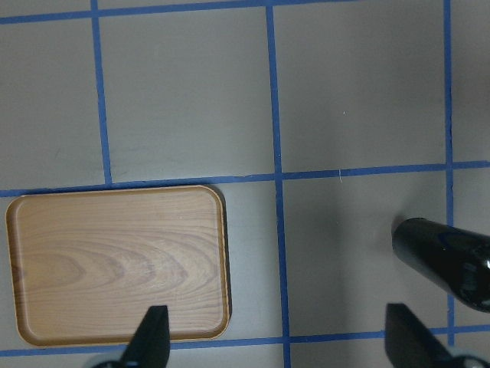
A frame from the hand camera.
> how far is the wooden tray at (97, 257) off the gripper centerline, left or right? Use a full sentence.
Compared with the fingertips, the wooden tray sits off to the side by 9.0 inches to the left.
> Depth reading at the wooden tray? Tell me briefly.
The wooden tray sits 20.2 inches from the camera.
